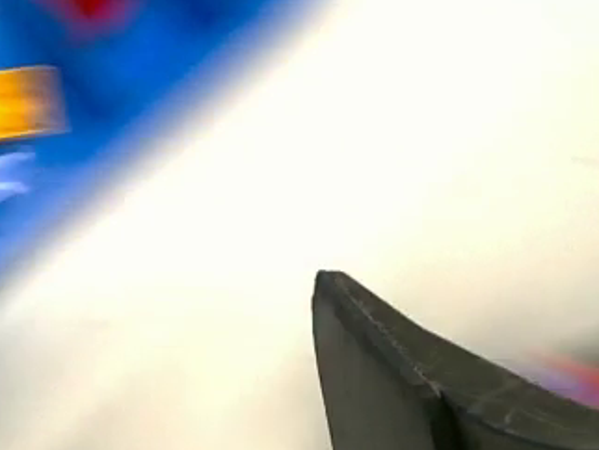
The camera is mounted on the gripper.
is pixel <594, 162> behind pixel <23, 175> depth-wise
yep
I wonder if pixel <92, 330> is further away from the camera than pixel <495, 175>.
nope
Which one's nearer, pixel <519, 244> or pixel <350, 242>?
pixel <350, 242>
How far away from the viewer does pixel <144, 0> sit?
roughly 386 millimeters
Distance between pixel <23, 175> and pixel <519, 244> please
roughly 352 millimeters
